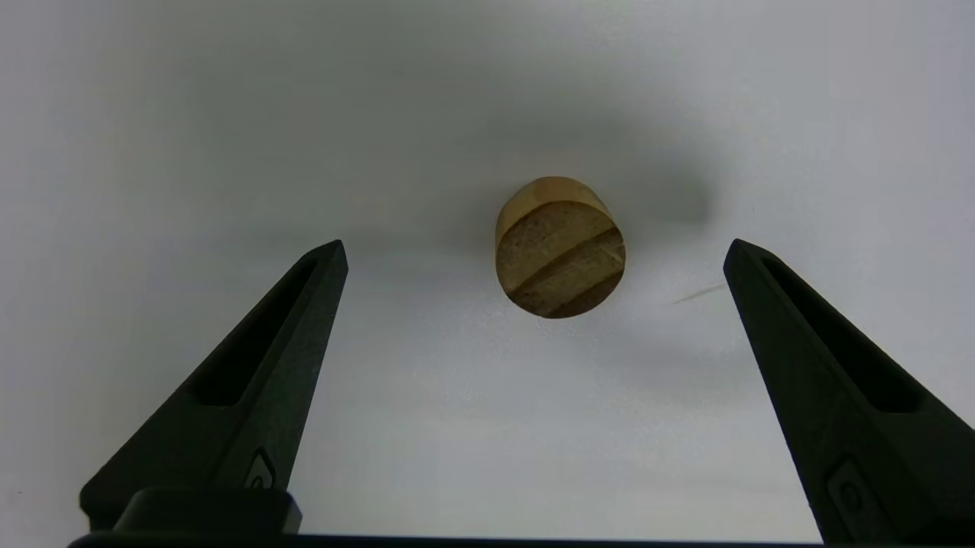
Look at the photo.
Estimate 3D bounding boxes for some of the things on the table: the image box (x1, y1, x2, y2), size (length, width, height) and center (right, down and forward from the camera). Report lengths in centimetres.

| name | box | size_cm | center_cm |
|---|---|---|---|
| wooden cylinder | [495, 177, 625, 318] | [3.2, 3.0, 2.3] | [1.7, -0.9, 12.9] |

